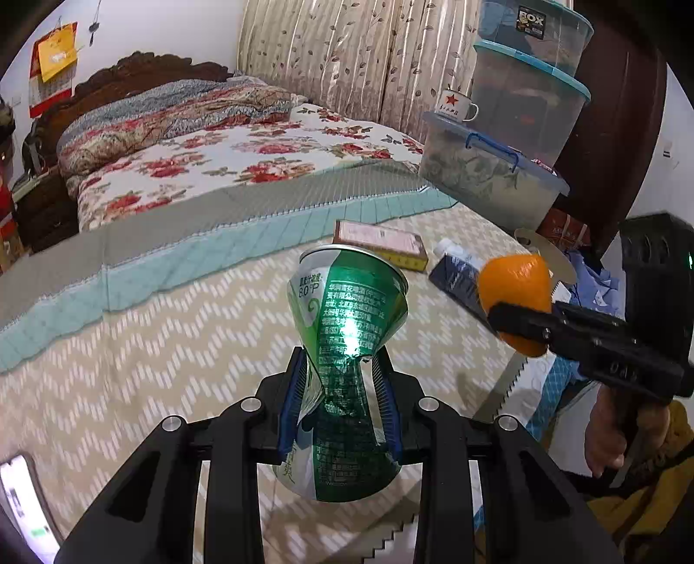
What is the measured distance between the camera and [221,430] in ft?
0.207

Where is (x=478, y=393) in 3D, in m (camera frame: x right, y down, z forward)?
(0.134, 0.099, 0.220)

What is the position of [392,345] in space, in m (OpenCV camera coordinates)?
(0.049, 0.051, 0.245)

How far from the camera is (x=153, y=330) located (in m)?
0.201

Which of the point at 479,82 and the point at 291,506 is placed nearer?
the point at 291,506

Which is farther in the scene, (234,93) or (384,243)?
(234,93)

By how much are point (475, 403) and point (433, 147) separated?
0.709 meters

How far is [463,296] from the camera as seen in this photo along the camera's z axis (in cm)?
29.6

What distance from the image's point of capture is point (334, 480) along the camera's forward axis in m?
0.077

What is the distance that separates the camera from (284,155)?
81.5 cm

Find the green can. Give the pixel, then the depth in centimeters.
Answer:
[347,321], 9.8 centimeters

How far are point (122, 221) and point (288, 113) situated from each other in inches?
52.42

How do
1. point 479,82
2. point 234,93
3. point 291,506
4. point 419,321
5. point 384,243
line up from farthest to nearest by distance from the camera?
point 234,93
point 479,82
point 384,243
point 419,321
point 291,506

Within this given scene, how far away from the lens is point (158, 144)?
872 mm

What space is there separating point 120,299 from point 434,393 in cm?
33.1

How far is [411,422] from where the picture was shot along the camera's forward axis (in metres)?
0.074

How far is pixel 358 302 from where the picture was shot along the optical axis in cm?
10.0

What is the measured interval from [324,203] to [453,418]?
42.6 cm
